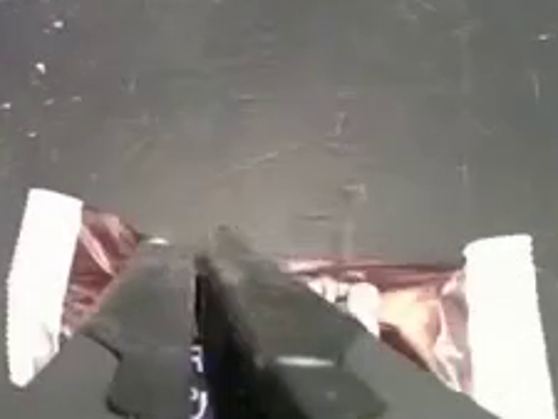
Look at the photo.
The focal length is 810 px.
How far is the surface at [274, 85] from where the picture was taken, in mm?
116 millimeters

Is the surface at [350, 88] more in the foreground than the surface at [135, 360]?
no

Checking: how far is the surface at [135, 360] from the surface at [274, 85], in mm?
57 millimeters

Based on this photo, what's the distance between the surface at [241, 8] and the surface at [350, 88], in mm?
20 millimeters

Depth to the surface at [207, 211], please. Give it in mm.
108 millimeters

If I'm looking through this camera, how far away is the surface at [241, 8], in mm?
118 millimeters

